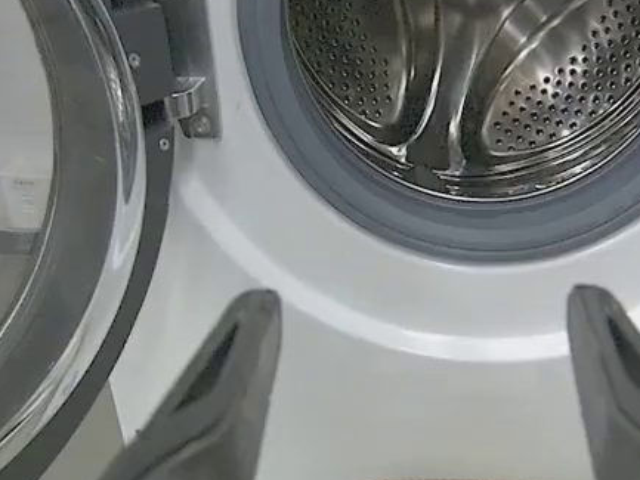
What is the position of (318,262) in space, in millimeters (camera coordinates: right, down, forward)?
(0, 18, 565)

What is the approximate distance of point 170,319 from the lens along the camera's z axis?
23.24 inches

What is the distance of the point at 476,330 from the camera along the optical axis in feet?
1.841

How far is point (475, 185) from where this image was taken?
0.546m

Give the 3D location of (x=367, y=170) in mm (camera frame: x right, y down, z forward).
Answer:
(35, -50, 535)

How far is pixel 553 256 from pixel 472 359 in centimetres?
10.4

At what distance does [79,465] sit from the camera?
0.809 m

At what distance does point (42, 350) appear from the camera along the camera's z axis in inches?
15.31

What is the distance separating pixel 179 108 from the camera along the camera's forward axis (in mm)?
494

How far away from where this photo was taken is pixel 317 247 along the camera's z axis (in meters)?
0.559

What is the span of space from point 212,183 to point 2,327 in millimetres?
186

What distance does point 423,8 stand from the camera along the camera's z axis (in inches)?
31.66

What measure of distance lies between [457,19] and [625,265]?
0.400 m

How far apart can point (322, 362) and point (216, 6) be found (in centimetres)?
27.4

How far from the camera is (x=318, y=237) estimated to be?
1.824 ft

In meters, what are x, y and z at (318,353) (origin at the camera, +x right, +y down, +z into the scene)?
(0.000, 0.092, 0.581)
